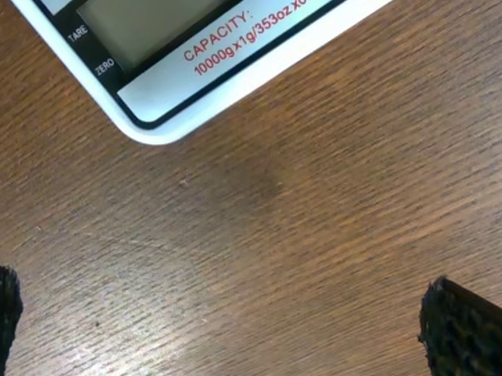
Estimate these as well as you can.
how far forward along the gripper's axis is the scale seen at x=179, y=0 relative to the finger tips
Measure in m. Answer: Roughly 0.040 m
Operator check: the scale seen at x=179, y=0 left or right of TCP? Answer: Left
